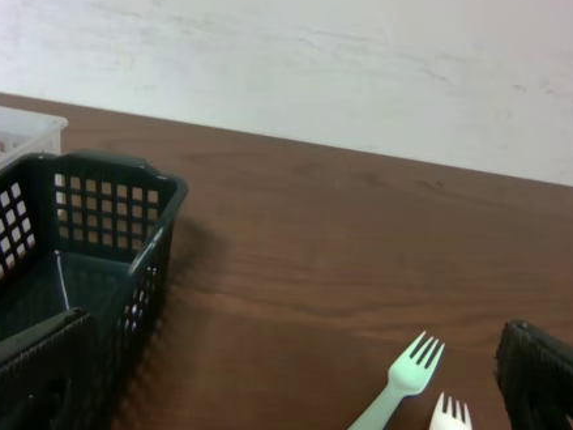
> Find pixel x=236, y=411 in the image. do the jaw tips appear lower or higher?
higher
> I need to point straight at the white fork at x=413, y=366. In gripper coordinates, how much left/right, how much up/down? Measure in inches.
right 3.2 in; down 6.4 in
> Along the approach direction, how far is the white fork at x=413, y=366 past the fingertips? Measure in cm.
14.7 cm
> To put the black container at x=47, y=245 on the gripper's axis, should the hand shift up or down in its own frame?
down
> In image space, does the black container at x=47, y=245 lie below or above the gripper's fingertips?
above
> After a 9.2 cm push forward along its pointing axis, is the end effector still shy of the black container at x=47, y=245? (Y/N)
Y
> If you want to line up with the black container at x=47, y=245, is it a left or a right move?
left
